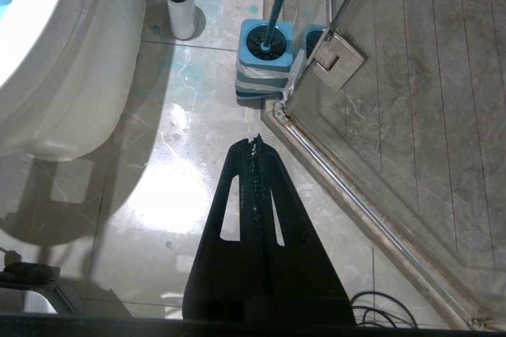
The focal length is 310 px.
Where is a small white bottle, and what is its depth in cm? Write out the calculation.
Pixel: (181, 15)
Opposite edges: (169, 17), (196, 13)
Apparent size = √((196 - 169)² + (17 - 13)²) = 27 px
Real size ≈ 6.2 cm
Distance = focal length × real size / apparent size = 310 × 6.2 / 27 = 71.2 cm
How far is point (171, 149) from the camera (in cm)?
70.1
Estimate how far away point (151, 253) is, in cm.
63.9
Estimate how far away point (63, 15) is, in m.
0.328
